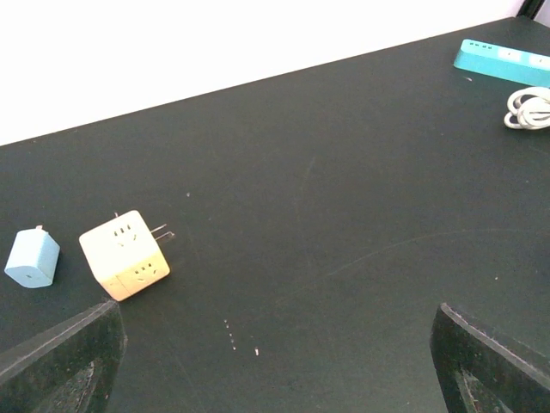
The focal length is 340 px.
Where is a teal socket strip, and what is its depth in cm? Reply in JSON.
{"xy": [526, 68], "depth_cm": 55.9}
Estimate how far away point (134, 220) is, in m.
0.319
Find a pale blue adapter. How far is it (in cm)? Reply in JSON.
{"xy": [31, 264], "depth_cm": 30.7}
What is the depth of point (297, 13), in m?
0.532
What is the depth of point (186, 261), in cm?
35.7
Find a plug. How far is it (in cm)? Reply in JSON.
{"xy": [125, 257], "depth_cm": 29.6}
